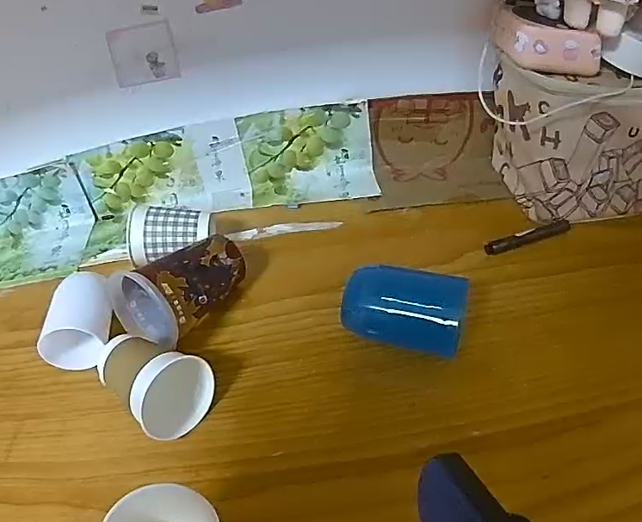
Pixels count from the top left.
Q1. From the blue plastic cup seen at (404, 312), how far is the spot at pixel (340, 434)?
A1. 11.2 cm

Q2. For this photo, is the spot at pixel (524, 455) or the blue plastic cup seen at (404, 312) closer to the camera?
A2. the spot at pixel (524, 455)

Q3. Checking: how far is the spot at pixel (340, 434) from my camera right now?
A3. 40.1 cm

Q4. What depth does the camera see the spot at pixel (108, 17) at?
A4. 50.4 cm

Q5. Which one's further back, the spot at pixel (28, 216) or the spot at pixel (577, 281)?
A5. the spot at pixel (28, 216)

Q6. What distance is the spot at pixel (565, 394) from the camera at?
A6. 40.9 cm

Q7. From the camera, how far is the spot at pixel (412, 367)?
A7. 44.7 cm

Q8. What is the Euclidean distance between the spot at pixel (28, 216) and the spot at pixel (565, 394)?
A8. 67.1 cm

